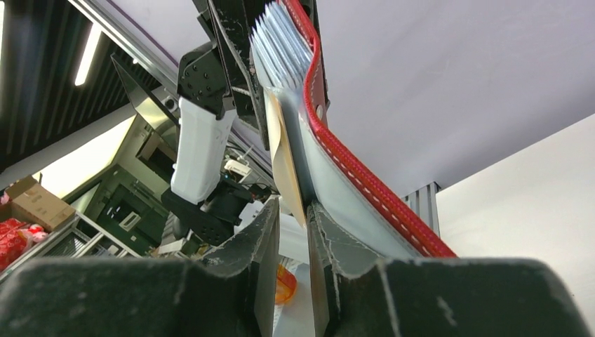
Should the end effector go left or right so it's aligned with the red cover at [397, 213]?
right
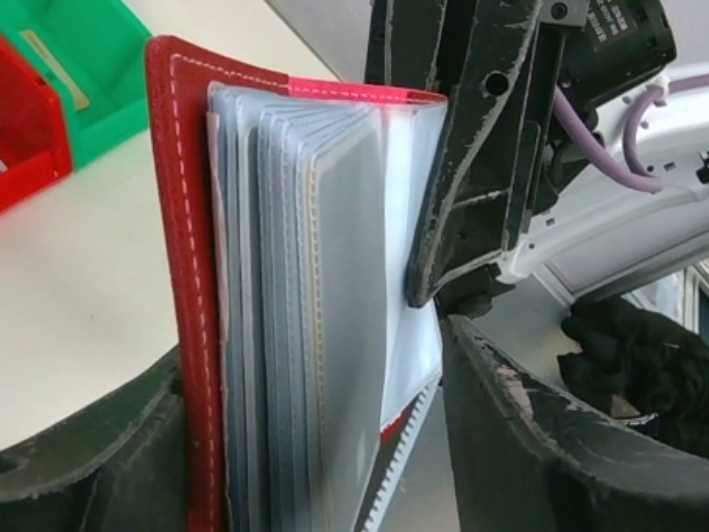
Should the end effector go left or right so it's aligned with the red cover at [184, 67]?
left
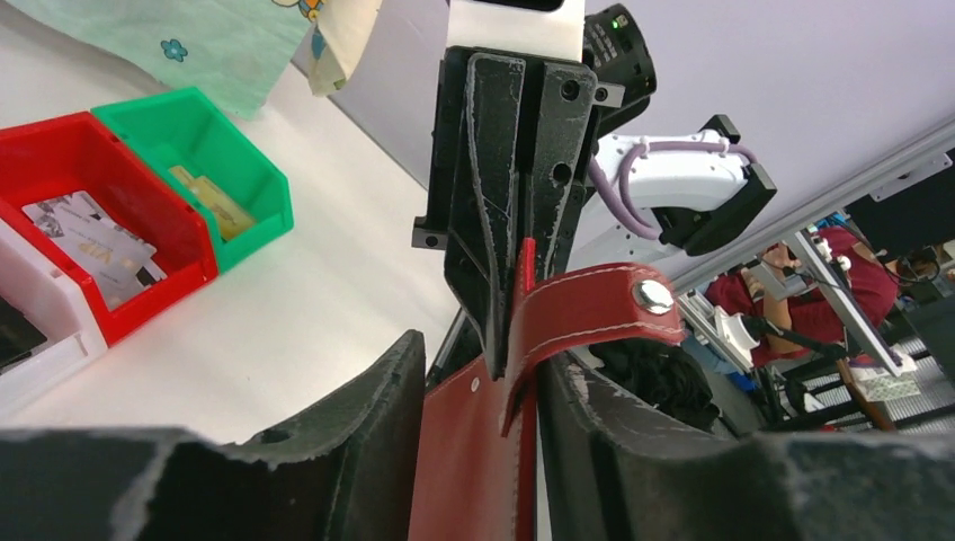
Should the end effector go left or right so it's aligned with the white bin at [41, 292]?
left
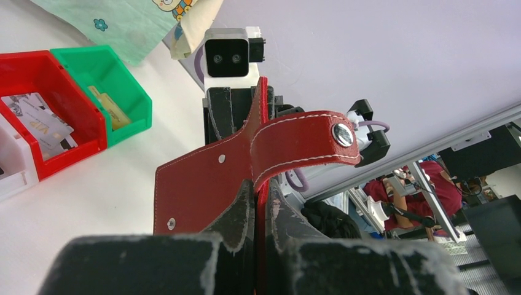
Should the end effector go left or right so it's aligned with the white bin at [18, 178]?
left
